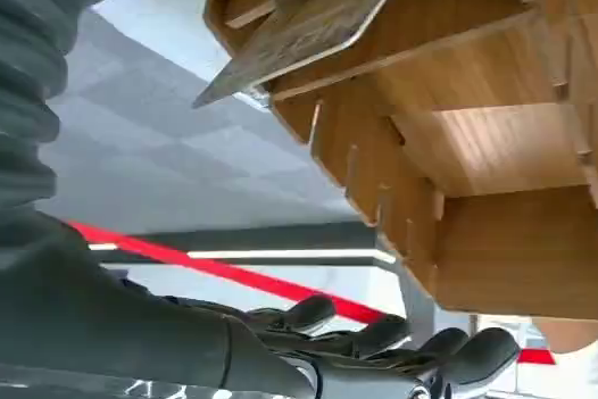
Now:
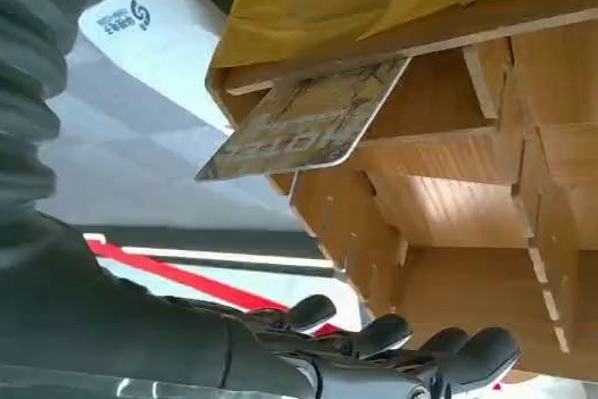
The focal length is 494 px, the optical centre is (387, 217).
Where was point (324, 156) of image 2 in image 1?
[332, 42]
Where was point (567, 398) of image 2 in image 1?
out of view
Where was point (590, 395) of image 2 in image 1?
out of view
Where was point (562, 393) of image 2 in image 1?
out of view
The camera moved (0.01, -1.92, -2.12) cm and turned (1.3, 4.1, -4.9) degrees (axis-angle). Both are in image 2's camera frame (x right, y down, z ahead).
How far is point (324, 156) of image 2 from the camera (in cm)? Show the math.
In image 1: (332, 42)
Lens distortion: small
Without the rotation = (332, 42) rotated by (-1.3, -4.1, 4.9) degrees = (311, 47)
Shift in y = 47 − 156 = -109 px
Pixels from centre = 47 − 217 = -170 px
Depth = (focal length × move down − pixels from centre × move ahead) ÷ shift = (494 × (-1.92) − (-170) × (-2.12)) ÷ (-109) = (-948.48 − 360.4) ÷ (-109) = -1308.88 ÷ (-109) = 12.0 cm
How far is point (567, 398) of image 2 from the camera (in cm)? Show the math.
In image 1: out of view, so can't triangulate
Depth ≈ 78.6 cm
